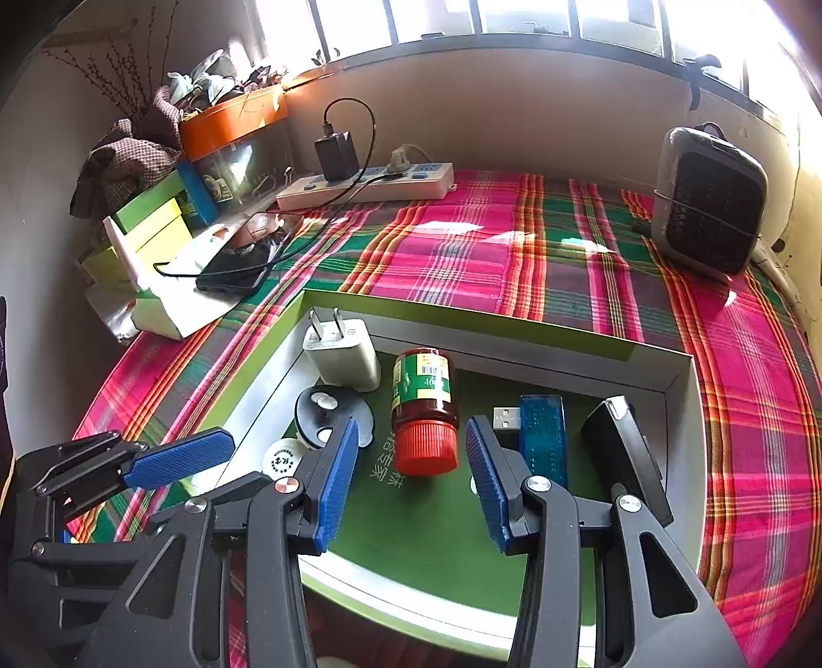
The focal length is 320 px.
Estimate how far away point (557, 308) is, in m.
0.202
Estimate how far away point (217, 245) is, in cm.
30.8
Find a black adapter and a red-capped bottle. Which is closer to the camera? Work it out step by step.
Black adapter: at (335, 149), depth ≈ 35.2 cm
Red-capped bottle: at (424, 407), depth ≈ 13.4 cm
Comparison: 13.4 < 35.2
Closer: red-capped bottle
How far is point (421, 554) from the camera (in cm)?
11.7
